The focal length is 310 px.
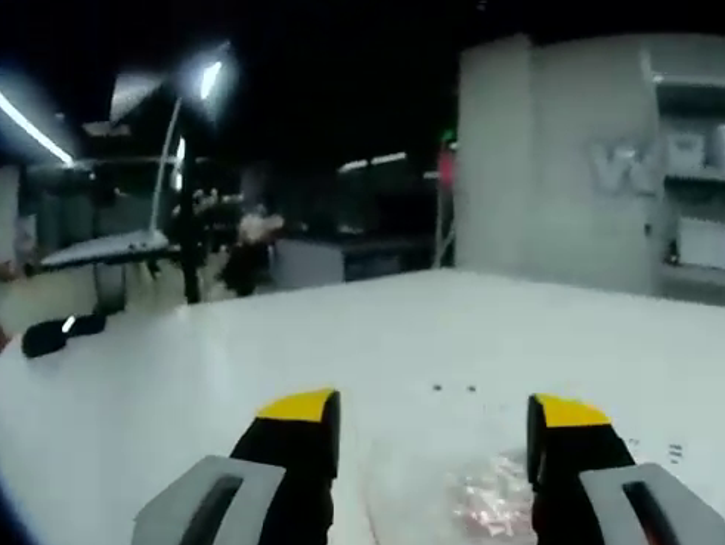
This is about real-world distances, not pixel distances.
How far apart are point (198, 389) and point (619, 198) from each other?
2.530 metres

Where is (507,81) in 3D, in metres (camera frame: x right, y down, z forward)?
(1.160, -1.625, 2.077)

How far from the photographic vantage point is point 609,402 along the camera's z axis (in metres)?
0.212

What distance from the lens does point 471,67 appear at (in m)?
2.309

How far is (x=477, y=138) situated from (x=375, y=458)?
2713mm

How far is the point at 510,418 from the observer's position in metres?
0.228

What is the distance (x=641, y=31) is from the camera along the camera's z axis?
44.65 inches

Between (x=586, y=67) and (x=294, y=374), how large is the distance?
9.393ft

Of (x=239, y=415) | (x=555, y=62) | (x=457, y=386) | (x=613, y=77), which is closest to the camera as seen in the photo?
(x=239, y=415)

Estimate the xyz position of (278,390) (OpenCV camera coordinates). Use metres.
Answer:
(-0.089, 0.119, 0.295)

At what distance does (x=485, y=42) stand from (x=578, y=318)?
288.0 cm

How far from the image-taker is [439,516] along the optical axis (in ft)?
0.460

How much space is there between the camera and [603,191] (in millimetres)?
1749

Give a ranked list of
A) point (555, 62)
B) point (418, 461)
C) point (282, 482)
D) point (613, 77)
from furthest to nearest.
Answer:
point (555, 62) > point (613, 77) > point (418, 461) > point (282, 482)

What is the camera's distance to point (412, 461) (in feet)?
0.635

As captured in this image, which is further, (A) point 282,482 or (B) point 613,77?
(B) point 613,77

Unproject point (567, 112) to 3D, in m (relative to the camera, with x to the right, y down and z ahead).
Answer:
(1.583, -1.280, 1.848)

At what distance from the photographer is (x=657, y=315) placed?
0.404 meters

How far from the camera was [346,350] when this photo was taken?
0.395 meters

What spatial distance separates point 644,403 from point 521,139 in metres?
2.427

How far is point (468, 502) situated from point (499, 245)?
2.439 meters

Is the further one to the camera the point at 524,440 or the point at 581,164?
the point at 581,164

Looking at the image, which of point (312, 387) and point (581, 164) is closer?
point (312, 387)
